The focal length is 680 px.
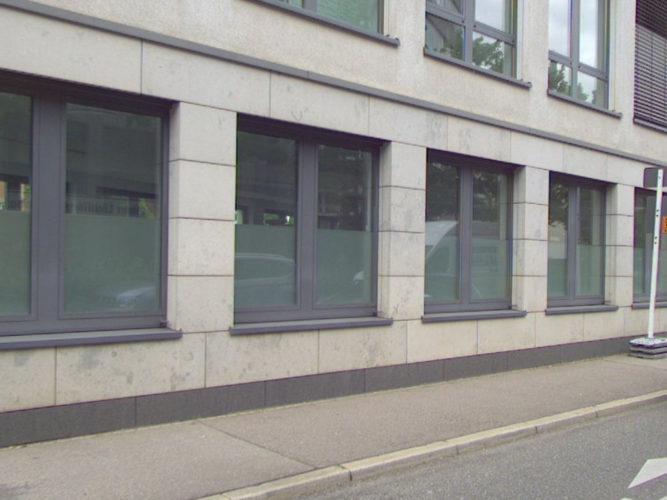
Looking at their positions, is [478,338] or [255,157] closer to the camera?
[478,338]

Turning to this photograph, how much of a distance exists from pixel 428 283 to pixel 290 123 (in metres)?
2.76

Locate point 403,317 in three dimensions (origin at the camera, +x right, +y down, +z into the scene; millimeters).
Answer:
(822, 763, 7996)

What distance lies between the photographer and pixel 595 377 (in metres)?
8.76

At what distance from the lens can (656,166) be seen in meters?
11.4

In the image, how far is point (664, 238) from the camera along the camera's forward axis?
11205 mm

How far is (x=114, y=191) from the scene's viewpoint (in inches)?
232

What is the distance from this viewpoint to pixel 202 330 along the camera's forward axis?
6244 mm

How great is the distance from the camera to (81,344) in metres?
5.49

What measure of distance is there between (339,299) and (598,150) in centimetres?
571

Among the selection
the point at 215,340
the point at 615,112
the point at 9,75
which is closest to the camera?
the point at 9,75

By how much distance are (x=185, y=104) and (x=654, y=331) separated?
8776 millimetres

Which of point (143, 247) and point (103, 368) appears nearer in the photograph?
point (103, 368)

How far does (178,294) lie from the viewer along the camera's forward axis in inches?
240

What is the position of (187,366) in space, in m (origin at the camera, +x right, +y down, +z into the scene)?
(-1.31, 1.00, 6.09)

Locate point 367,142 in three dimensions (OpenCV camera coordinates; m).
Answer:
(0.39, -1.18, 7.84)

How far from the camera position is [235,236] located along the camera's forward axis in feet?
21.9

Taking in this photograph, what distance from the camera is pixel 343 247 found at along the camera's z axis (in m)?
7.66

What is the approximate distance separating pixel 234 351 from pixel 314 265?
139 centimetres

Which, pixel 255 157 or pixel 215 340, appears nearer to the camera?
pixel 215 340

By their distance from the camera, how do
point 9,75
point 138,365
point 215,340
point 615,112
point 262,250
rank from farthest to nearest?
point 615,112, point 262,250, point 215,340, point 138,365, point 9,75

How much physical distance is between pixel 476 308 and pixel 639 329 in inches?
172

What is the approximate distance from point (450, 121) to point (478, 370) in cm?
308
